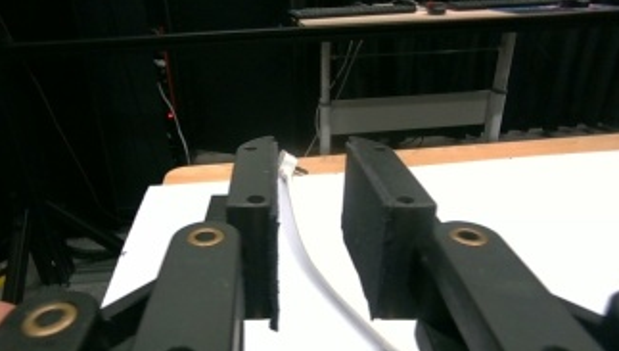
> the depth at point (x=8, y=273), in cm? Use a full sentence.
In camera coordinates, point (x=8, y=273) has a depth of 115.4 cm.
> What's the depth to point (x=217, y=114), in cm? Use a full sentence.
From the lens, point (x=217, y=114) is about 199.5 cm away.
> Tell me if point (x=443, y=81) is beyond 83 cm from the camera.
yes
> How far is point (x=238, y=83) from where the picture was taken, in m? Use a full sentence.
The z-distance from the camera to point (x=238, y=83) is 1.934 m.
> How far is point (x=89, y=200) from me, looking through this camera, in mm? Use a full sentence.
The estimated depth of point (x=89, y=200) from the camera is 1461 mm.
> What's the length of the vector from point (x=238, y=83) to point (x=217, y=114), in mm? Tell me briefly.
Straight-line distance, point (x=238, y=83) to point (x=217, y=114): 184 mm.
